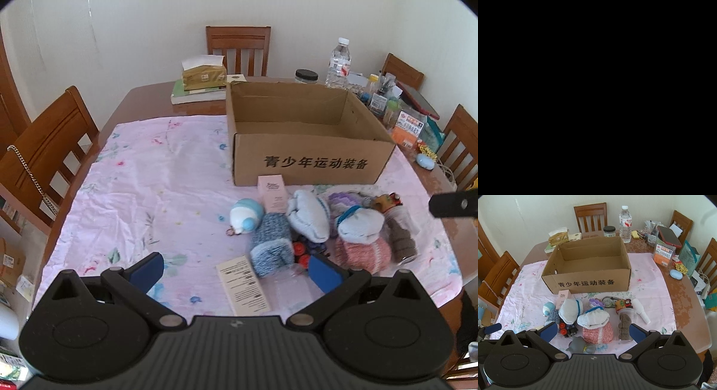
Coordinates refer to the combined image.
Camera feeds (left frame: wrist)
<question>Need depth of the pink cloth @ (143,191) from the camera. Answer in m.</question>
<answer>About 0.368 m from the camera.</answer>
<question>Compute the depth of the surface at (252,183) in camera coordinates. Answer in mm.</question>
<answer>It's 376 mm away.</answer>
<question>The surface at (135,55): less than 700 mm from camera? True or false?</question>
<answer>false</answer>
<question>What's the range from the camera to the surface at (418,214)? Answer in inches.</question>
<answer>Approximately 13.3 in.</answer>
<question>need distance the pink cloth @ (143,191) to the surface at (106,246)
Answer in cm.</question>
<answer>Around 11.6 cm.</answer>
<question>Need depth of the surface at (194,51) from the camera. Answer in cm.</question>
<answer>I'd say 115.0 cm.</answer>
